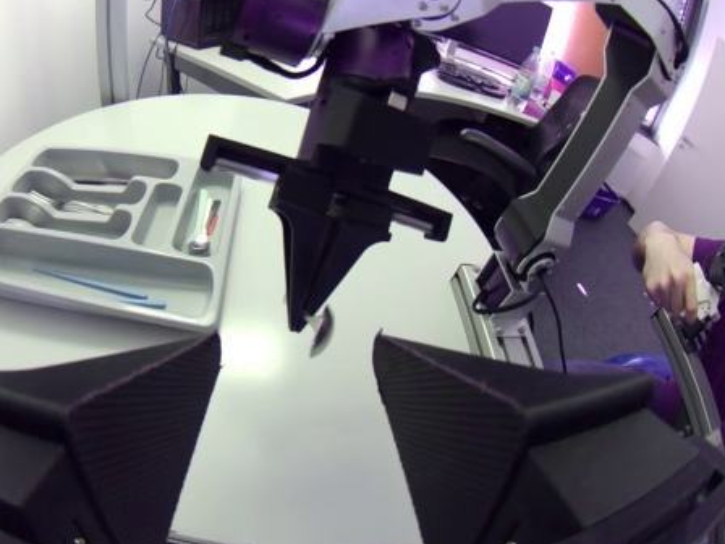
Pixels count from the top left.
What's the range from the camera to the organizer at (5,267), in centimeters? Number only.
30.8

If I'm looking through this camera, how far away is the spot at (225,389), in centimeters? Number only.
33.1

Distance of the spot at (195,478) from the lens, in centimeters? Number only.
26.4

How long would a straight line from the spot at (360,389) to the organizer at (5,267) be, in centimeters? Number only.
47.8

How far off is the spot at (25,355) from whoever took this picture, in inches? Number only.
10.3

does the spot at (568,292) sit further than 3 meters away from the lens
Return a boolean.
false

